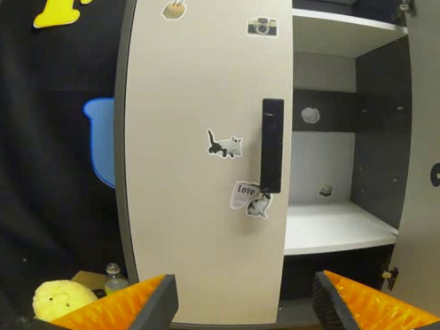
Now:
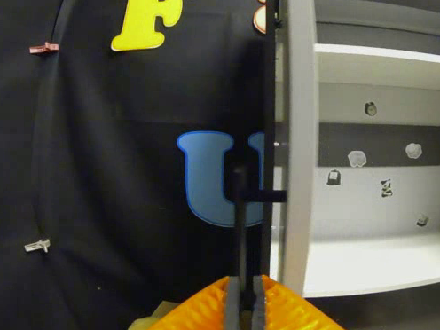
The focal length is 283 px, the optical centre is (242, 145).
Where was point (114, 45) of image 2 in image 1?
[36, 23]
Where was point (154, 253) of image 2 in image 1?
[67, 220]
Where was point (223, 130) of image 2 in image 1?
hidden
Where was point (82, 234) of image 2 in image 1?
[4, 203]
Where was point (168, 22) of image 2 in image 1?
[84, 0]
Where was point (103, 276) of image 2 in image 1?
[26, 246]
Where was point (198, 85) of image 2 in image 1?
[104, 56]
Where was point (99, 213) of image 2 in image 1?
[19, 181]
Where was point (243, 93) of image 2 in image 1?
hidden
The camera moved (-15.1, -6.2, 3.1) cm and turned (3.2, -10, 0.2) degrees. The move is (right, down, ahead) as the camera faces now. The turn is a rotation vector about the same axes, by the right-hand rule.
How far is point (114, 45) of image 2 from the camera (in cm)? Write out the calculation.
Same point in image 1: (36, 23)
Lens distortion: too large to triangulate
Depth ~ 78.0 cm
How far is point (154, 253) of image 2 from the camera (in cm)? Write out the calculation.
Same point in image 1: (67, 220)
Lens distortion: too large to triangulate
Depth ~ 81.6 cm
